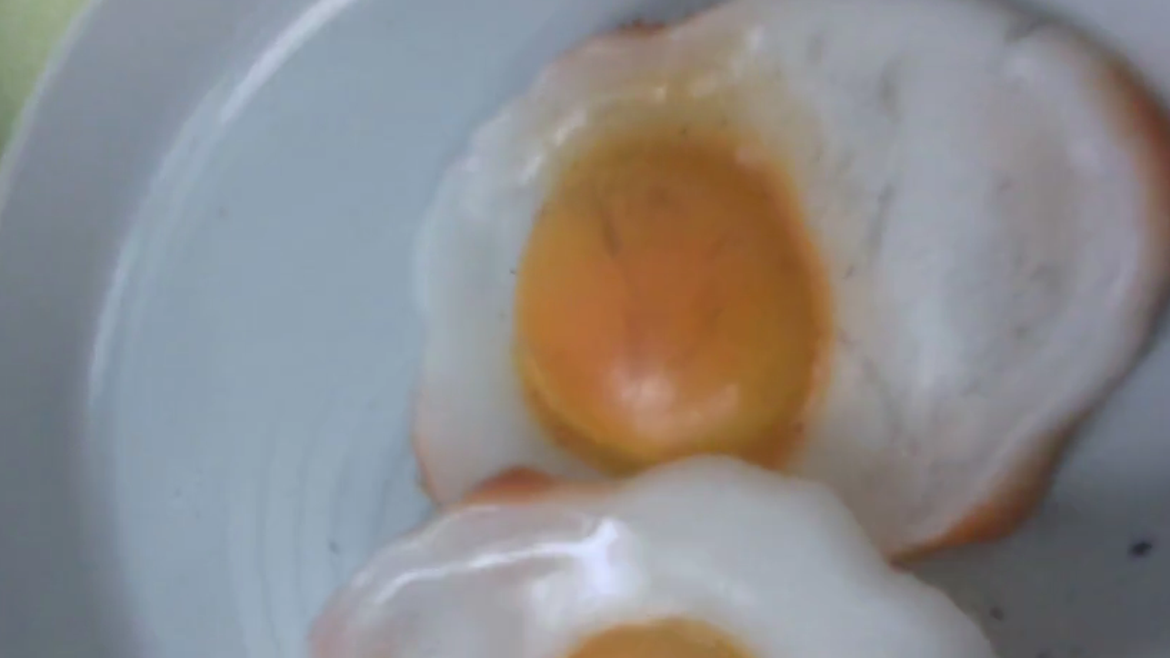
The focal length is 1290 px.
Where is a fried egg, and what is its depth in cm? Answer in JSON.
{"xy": [803, 235], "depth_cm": 13.8}
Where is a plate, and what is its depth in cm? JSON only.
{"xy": [282, 75], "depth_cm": 17.4}
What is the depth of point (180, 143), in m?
0.184
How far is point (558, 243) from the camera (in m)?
0.152
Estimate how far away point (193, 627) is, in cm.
20.4
